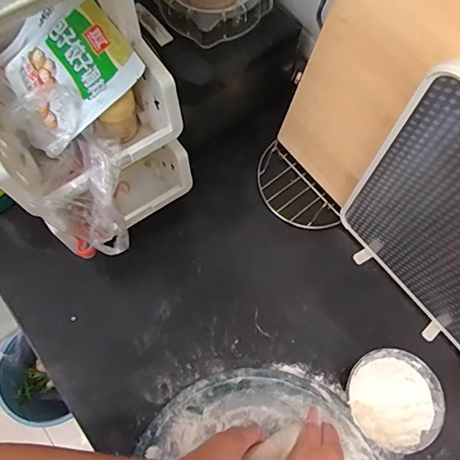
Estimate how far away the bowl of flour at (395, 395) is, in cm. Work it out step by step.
Endpoints: (397, 348), (397, 454)
Physical size ≈ 13.9 cm
Size in pixels = 454 − 348 = 106 px
Focal length ≈ 430 px
Depth = focal length × physical size / size in pixels = 430 × 13.9 / 106 = 56.4 cm
